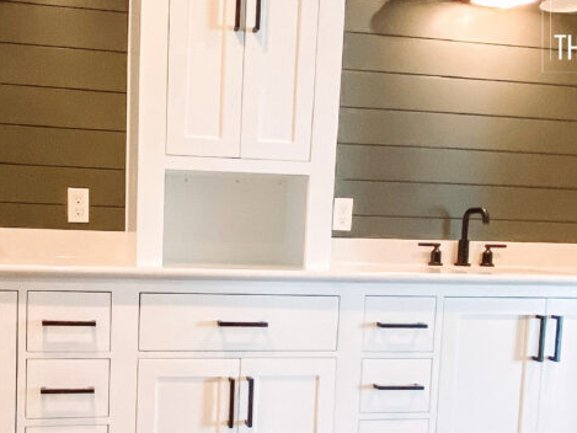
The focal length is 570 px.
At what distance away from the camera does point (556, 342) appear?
6.86 ft

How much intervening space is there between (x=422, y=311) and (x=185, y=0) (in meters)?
1.23

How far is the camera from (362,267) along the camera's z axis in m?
2.23

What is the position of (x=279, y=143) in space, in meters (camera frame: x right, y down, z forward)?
(-0.04, -0.23, 1.85)

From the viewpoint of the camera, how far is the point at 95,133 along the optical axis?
199cm

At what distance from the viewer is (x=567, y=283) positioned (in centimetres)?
208

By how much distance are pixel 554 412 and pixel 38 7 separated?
2.24 meters

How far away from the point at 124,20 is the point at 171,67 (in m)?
0.44

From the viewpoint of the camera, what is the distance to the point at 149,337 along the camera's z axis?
1663 millimetres

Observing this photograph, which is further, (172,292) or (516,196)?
(516,196)

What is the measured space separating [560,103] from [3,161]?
87.8 inches

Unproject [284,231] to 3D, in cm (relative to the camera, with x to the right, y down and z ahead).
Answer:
(-3, 6, 218)

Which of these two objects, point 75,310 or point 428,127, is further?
point 428,127

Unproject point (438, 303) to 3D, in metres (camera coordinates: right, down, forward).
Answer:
(0.46, 0.27, 1.96)

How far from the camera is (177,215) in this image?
2.07 meters

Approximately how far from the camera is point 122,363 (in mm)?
1642

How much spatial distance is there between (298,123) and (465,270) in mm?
935

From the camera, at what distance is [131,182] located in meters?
1.95

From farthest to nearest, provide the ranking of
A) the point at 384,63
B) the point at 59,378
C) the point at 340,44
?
the point at 384,63
the point at 340,44
the point at 59,378

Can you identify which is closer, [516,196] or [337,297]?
[337,297]

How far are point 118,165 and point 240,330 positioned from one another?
763 millimetres

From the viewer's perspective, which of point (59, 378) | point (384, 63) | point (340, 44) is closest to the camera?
point (59, 378)

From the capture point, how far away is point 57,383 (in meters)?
1.59
